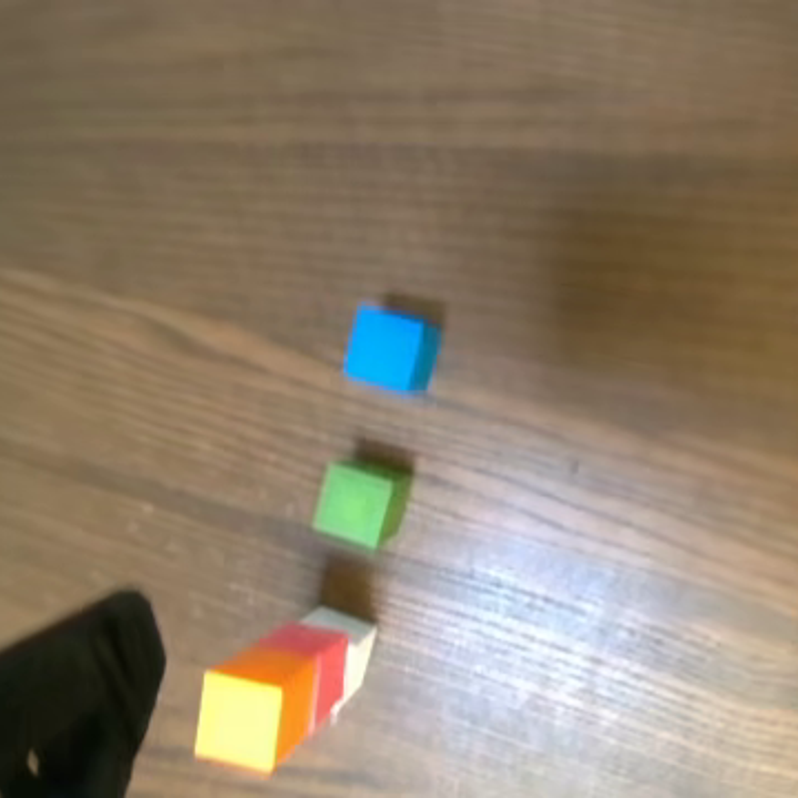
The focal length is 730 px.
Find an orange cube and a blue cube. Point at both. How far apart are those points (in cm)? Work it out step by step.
Orange cube: pixel (244, 714), depth ≈ 22.4 cm
Blue cube: pixel (391, 349), depth ≈ 27.9 cm
Offset across the image ≈ 12.4 cm
Depth offset = 27.9 - 22.4 = 5.5 cm
Total distance = sqrt(offset across the image^2 + depth offset^2) = sqrt(12.4^2 + 5.5^2) = 13.6 cm
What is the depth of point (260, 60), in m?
0.315
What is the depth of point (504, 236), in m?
0.295
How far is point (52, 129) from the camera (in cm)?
33.4
